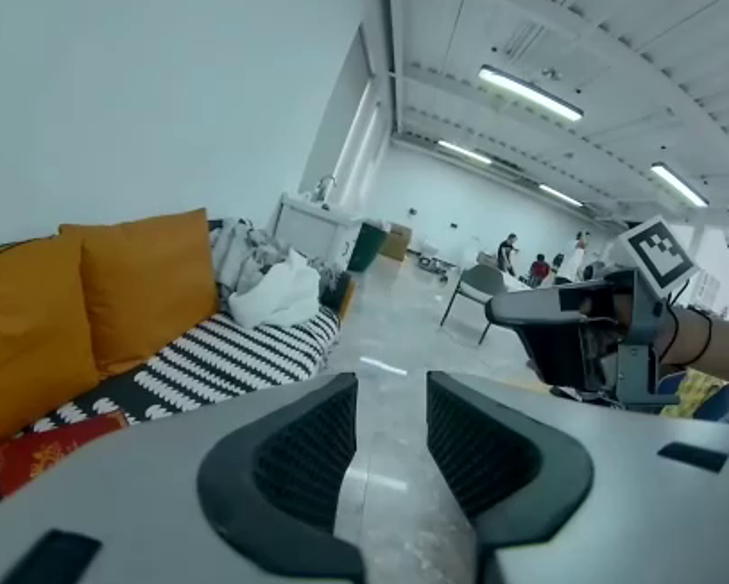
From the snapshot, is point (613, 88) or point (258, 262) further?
point (613, 88)

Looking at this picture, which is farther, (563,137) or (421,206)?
(421,206)

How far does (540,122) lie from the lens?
9.406 feet

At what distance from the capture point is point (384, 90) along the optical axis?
129.23 inches

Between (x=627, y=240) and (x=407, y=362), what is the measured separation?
1808 millimetres

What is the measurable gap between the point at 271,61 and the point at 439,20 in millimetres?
2129

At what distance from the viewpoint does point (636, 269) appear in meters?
0.165

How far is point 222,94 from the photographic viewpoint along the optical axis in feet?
2.637

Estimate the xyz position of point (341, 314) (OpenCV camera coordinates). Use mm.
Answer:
(-124, 120, 1454)

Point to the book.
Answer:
(40, 446)

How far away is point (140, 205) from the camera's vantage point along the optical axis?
0.705 metres

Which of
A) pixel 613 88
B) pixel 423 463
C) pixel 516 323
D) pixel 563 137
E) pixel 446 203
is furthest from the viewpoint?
pixel 446 203

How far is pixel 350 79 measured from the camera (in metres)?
2.324

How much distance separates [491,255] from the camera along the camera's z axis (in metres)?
4.747

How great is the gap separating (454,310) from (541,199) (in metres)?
3.253

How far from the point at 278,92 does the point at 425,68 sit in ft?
9.580

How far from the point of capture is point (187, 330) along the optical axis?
82.3 centimetres

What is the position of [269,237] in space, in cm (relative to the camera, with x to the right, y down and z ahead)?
(-48.6, -26.8, 132.9)
